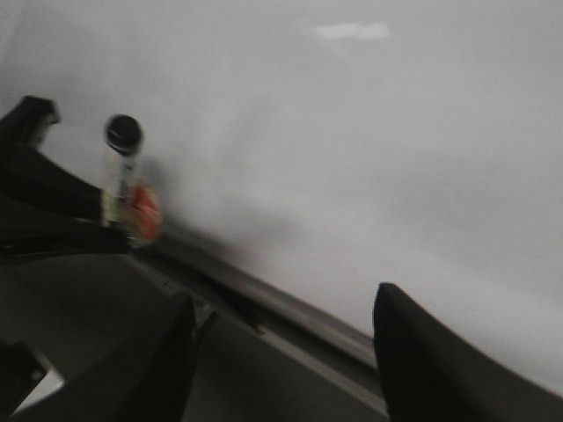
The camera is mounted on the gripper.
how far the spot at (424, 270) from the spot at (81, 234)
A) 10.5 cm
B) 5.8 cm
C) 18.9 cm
C)
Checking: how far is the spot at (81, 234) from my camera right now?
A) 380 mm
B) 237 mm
B)
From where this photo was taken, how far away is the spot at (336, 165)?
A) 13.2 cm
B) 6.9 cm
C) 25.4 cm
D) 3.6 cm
C)
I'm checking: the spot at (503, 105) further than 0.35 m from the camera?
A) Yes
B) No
B)
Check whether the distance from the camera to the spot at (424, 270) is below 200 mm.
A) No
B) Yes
A)
